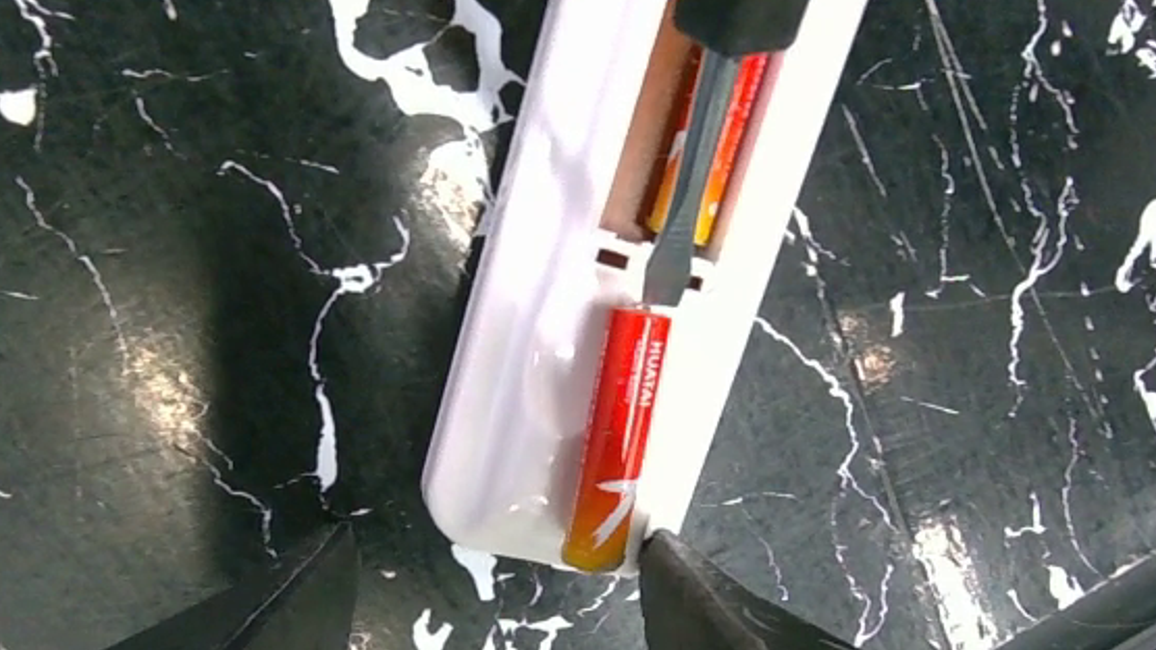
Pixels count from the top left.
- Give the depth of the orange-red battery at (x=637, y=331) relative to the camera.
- Looks like 132 millimetres.
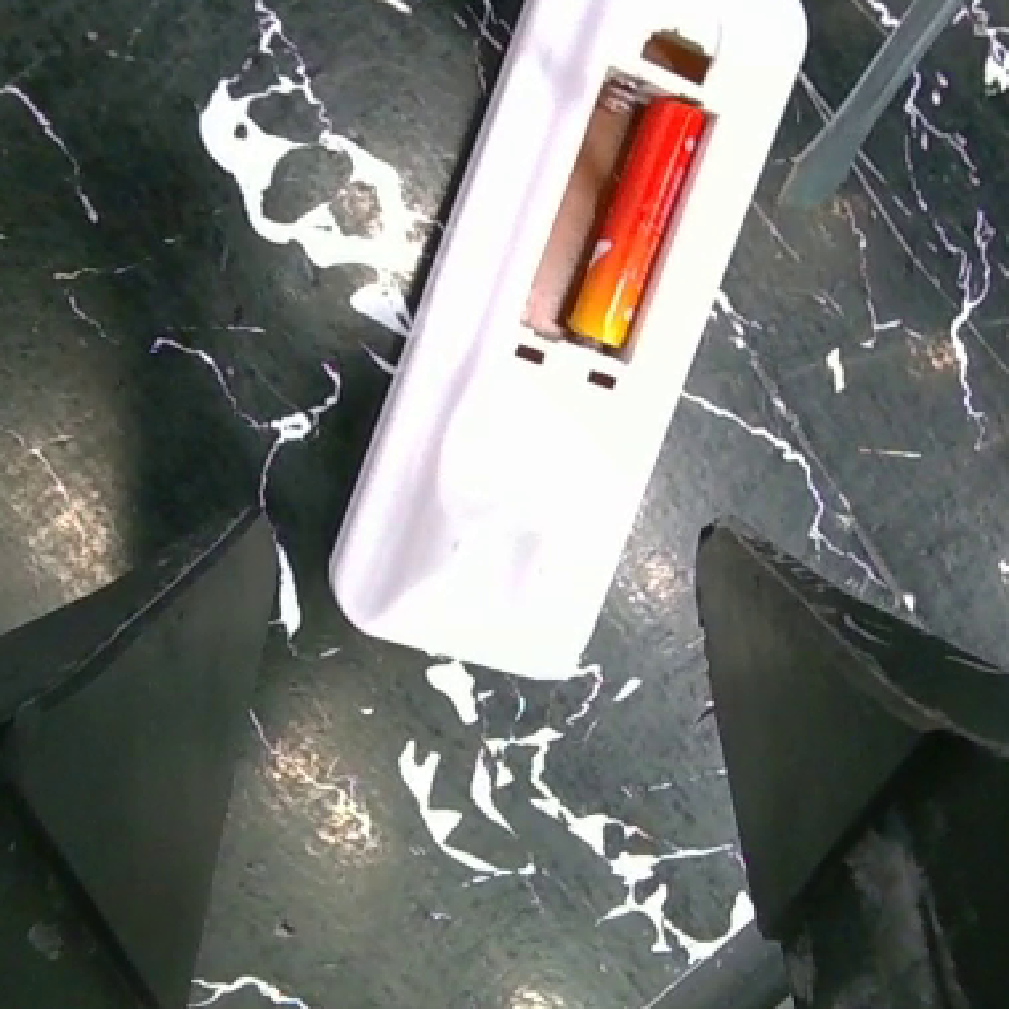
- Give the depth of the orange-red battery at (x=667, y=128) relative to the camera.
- Looks like 176 millimetres.
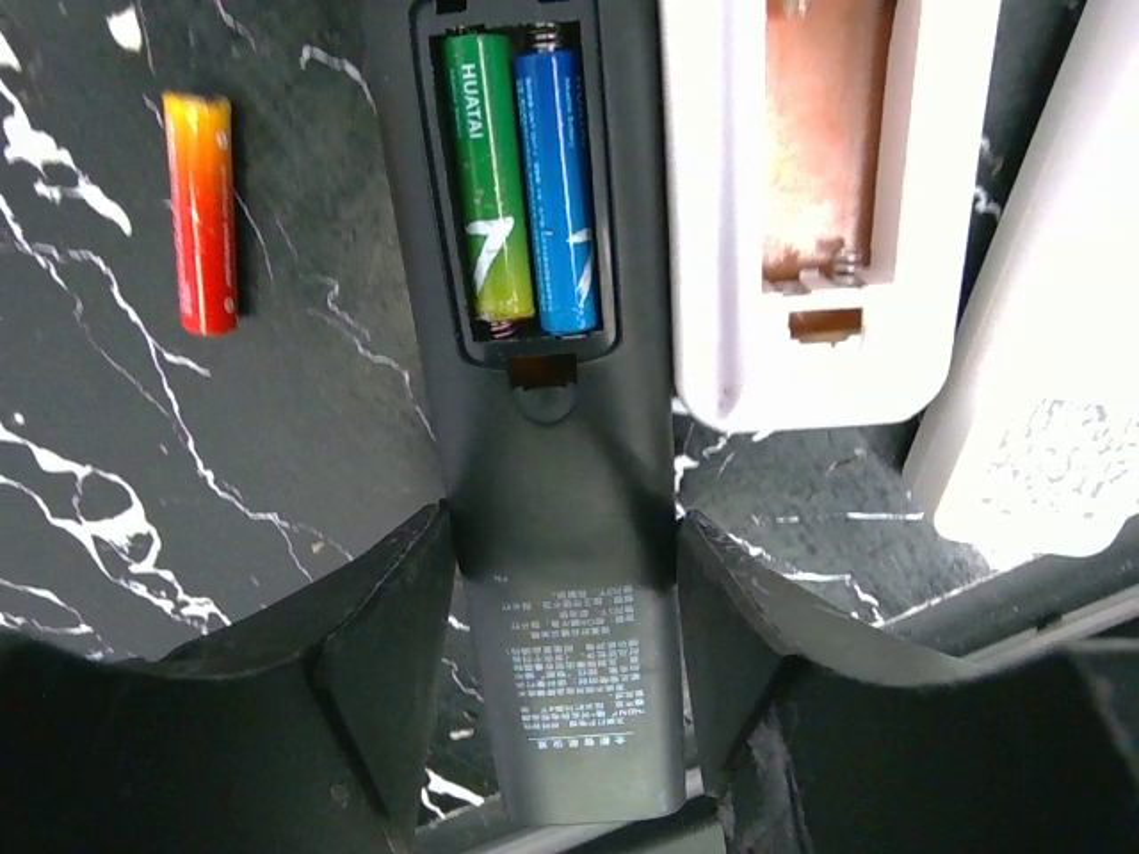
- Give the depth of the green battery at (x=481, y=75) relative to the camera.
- Looks like 101 millimetres.
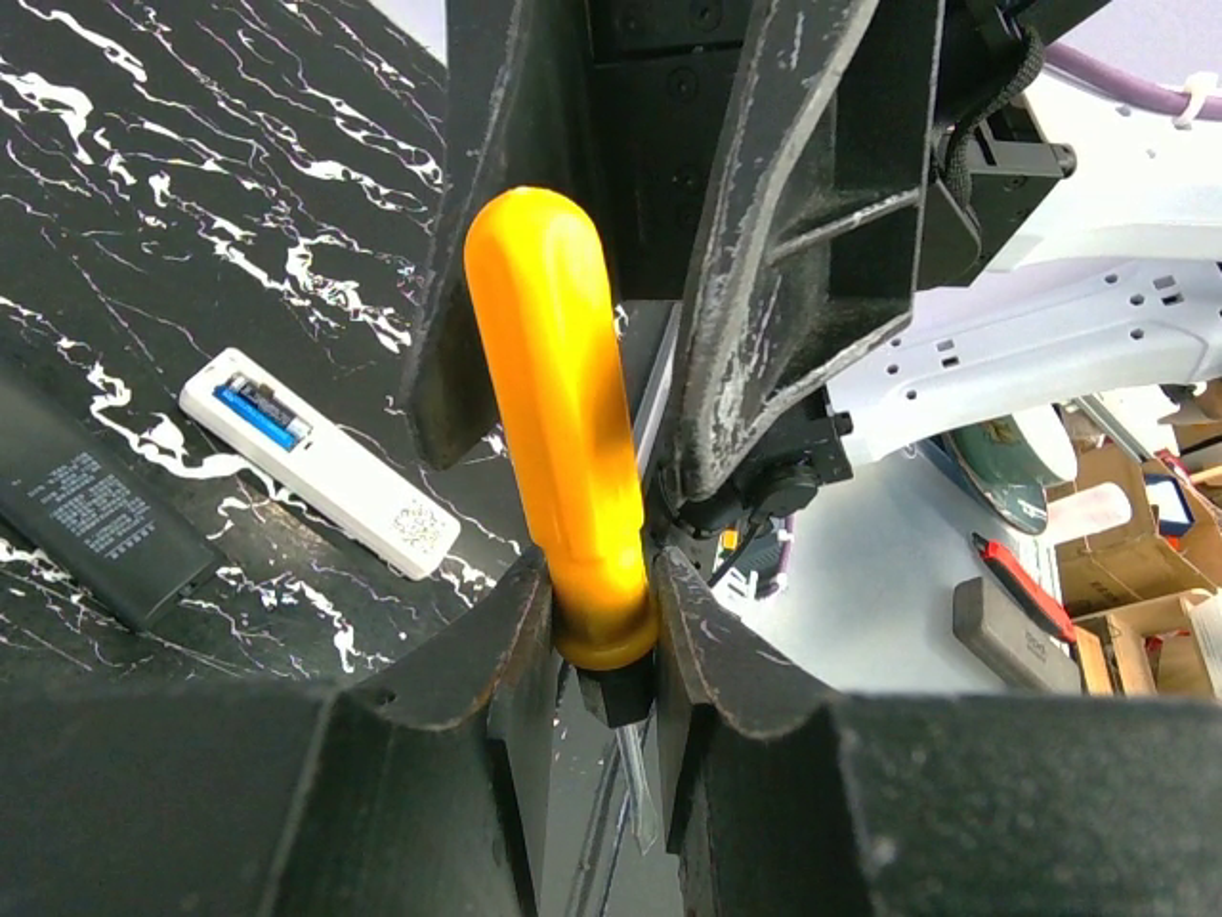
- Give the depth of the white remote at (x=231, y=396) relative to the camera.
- Looks like 359 millimetres.
